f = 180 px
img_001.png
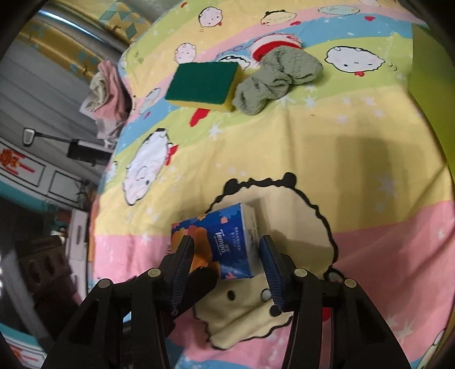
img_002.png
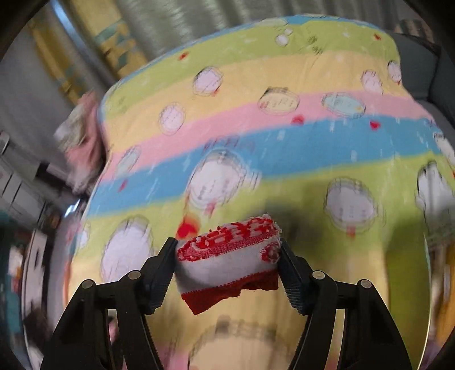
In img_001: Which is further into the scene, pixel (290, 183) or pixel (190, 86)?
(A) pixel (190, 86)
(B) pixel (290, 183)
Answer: A
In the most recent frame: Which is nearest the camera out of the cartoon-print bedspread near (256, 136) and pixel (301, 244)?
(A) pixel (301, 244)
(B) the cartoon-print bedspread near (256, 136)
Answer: A
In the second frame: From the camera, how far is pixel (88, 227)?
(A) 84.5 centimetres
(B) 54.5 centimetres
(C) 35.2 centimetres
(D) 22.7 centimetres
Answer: C
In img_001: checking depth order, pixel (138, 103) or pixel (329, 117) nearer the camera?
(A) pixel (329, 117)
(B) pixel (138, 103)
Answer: A
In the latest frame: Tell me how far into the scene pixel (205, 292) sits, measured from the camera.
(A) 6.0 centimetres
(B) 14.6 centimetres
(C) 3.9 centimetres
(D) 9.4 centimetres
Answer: D
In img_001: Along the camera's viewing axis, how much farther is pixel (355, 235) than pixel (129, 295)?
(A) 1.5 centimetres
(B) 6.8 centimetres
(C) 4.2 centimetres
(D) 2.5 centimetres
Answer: D
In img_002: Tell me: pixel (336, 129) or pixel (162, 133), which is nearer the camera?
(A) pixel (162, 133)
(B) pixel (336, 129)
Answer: B
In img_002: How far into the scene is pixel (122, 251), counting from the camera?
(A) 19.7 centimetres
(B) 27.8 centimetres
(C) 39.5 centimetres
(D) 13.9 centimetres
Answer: B
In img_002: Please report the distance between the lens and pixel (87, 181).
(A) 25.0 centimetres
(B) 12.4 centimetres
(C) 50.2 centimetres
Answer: C
